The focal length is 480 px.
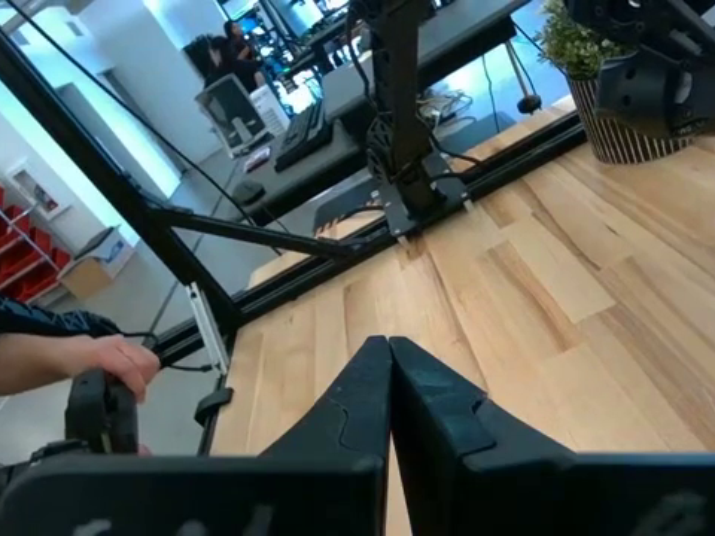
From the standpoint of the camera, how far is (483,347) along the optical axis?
1.570ft

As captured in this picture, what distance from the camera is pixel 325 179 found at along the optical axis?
1055mm

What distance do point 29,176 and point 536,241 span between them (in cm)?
522.0

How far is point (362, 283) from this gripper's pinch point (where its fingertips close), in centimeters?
58.7

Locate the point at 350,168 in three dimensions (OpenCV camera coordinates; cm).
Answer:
(-1.5, -21.4, 105.2)

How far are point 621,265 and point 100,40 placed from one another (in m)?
5.452

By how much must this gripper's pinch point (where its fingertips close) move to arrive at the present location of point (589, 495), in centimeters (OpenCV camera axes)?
(0.9, -0.2, -7.3)

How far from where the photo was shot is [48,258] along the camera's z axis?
14.953ft

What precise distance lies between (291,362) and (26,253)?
4.975 meters

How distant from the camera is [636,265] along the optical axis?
1.507 feet

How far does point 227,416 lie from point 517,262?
40.2 cm

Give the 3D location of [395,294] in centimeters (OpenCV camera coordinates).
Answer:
(4.9, 3.4, 63.2)

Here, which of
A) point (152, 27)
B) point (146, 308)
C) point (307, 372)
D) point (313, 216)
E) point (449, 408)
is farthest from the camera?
point (152, 27)

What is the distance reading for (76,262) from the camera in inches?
170.34

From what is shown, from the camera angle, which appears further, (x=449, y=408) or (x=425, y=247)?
(x=425, y=247)

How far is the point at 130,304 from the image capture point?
373.4cm

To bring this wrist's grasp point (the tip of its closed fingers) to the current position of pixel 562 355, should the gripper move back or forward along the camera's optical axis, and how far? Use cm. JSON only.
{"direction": "forward", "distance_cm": 31.4}

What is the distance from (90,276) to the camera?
171.53 inches

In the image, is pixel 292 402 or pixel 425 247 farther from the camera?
pixel 425 247

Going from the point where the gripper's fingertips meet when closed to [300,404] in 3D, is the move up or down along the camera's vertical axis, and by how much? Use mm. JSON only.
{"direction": "down", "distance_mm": 137}

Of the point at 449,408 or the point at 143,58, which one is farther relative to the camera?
the point at 143,58

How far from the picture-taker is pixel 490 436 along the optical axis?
0.064 metres

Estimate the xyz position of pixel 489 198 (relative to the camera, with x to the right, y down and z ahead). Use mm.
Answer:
(188, -99, 700)

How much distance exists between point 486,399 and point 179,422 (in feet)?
2.243

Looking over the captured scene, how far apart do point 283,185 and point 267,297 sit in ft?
1.231

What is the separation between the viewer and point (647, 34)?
0.256 meters

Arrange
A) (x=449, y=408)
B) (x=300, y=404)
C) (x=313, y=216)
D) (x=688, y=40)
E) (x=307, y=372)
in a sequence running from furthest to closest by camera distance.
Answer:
(x=313, y=216) → (x=307, y=372) → (x=300, y=404) → (x=688, y=40) → (x=449, y=408)
